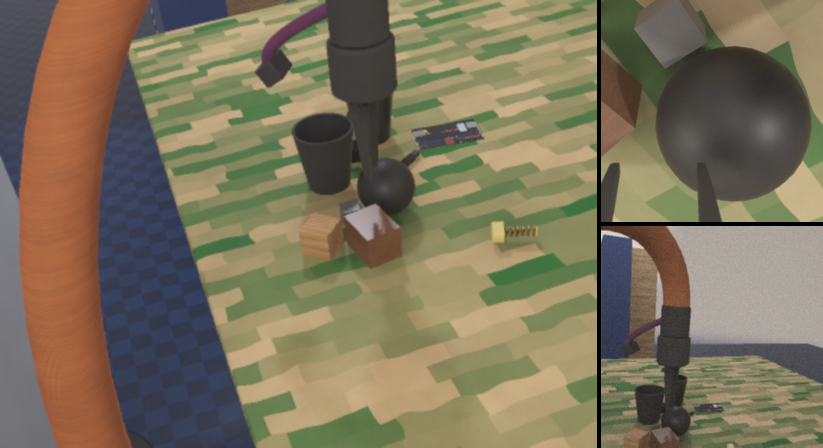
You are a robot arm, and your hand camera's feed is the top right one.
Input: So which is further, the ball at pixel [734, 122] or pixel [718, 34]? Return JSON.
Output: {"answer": "pixel [718, 34]"}
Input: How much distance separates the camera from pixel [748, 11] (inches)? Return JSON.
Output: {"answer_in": 7}
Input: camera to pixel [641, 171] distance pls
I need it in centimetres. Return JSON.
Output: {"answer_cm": 23}
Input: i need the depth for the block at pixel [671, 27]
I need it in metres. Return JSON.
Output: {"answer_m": 0.16}
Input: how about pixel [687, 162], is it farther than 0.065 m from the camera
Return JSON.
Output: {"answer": true}
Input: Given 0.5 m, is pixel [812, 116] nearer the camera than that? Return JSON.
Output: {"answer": true}
